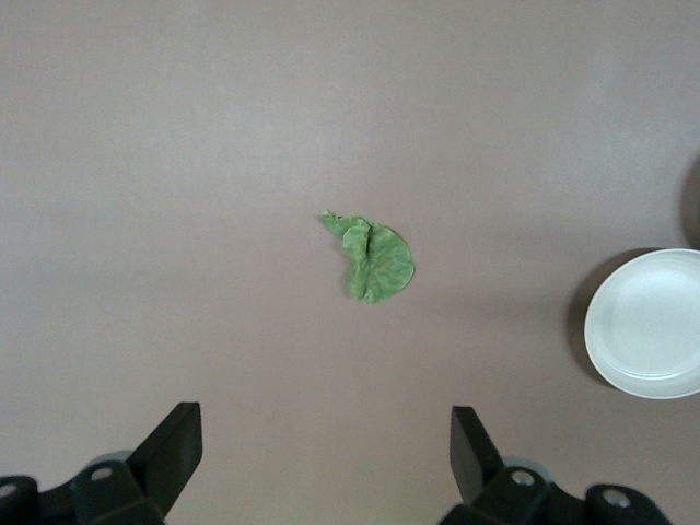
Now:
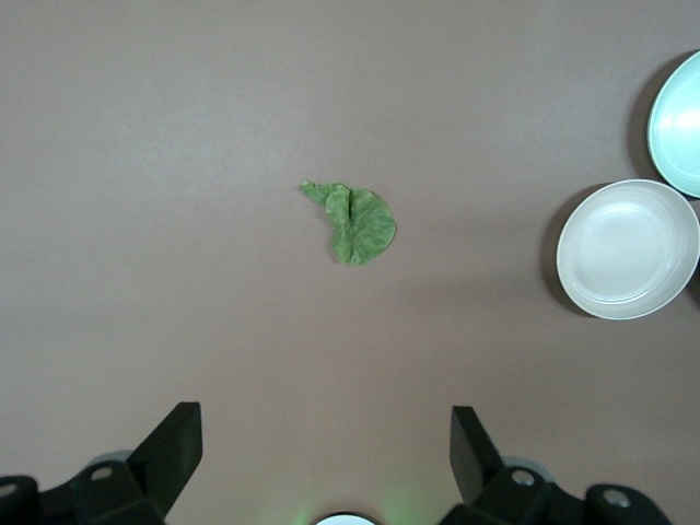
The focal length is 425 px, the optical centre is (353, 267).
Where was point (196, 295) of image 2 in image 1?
[203, 313]
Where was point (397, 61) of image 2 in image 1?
[435, 96]
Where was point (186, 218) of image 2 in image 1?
[202, 234]
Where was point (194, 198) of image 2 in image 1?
[211, 215]
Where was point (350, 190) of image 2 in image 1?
[370, 226]
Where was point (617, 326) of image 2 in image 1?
[645, 402]
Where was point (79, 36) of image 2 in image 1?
[117, 44]
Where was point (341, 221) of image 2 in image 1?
[357, 258]
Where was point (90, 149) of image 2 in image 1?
[116, 156]
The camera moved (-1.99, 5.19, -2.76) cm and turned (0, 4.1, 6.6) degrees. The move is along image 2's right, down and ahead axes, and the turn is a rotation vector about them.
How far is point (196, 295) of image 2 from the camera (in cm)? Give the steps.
In image 1: (203, 313)
Lens distortion: small
With the camera's turn undone = (203, 313) rotated by (0, -4.1, -6.6) degrees = (174, 333)
Disparity in y = 333 − 295 = 38 px
Pixels from centre = 333 − 267 = 66 px
Depth = (focal length × move down − pixels from centre × move ahead) ÷ disparity = (425 × 5.19 − 66 × (-2.76)) ÷ 38 = (2205.75 − (-182.16)) ÷ 38 = 2387.91 ÷ 38 = 62.8 cm
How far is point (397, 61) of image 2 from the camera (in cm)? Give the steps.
In image 1: (435, 96)
Lens distortion: small
With the camera's turn undone = (435, 96) rotated by (0, -4.1, -6.6) degrees = (384, 91)
Disparity in y = 91 − 61 = 30 px
Pixels from centre = 91 − 267 = -176 px
Depth = (focal length × move down − pixels from centre × move ahead) ÷ disparity = (425 × 5.19 − (-176) × (-2.76)) ÷ 30 = (2205.75 − 485.76) ÷ 30 = 1719.99 ÷ 30 = 57.3 cm
